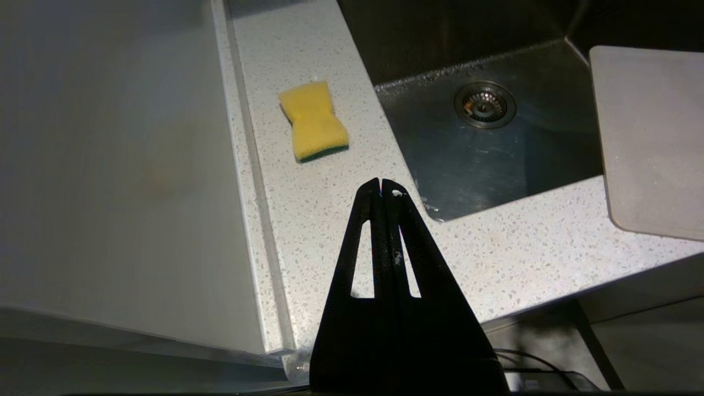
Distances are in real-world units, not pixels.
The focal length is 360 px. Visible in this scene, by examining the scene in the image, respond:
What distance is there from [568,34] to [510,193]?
37.8 centimetres

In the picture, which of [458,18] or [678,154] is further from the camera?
[458,18]

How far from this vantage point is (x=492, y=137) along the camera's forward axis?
0.63 meters

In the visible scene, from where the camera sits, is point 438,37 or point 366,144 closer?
point 366,144

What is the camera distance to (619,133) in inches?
14.59

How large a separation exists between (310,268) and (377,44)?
0.46 metres

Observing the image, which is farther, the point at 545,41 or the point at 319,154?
the point at 545,41

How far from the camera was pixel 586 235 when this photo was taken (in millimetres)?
335

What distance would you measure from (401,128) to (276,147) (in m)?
0.30

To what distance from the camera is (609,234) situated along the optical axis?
1.094 feet

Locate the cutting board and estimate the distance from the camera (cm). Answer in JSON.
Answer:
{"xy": [652, 137], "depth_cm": 36.7}

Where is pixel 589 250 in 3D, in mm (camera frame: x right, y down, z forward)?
(219, 45, 328)

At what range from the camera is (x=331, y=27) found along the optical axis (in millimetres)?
491

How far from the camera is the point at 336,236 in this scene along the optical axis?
0.34 meters

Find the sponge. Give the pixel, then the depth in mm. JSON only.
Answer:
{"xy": [313, 121], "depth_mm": 390}

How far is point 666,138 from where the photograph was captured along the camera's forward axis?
1.201ft

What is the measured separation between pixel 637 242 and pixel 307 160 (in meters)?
0.33

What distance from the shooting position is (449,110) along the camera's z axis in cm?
65.6

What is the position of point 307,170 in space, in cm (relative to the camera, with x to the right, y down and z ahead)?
(-4.8, -3.3, 37.9)
